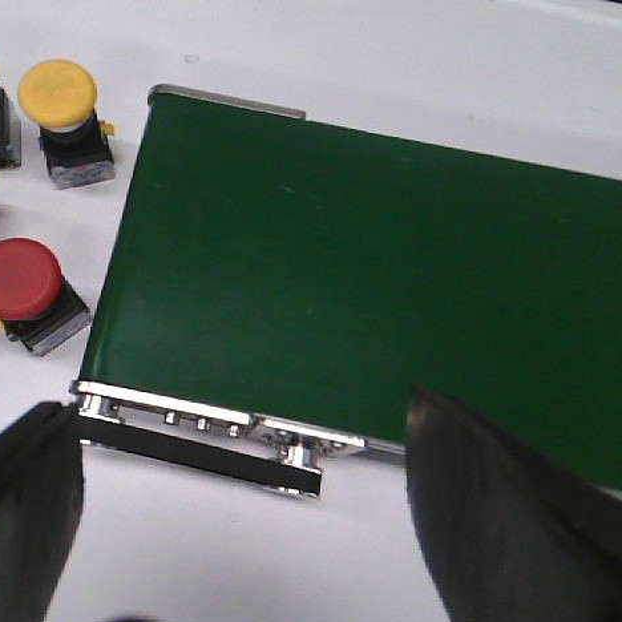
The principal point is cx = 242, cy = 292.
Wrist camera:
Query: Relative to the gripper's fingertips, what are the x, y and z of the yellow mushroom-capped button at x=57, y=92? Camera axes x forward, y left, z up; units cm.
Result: 20.6, 9.0, 13.1
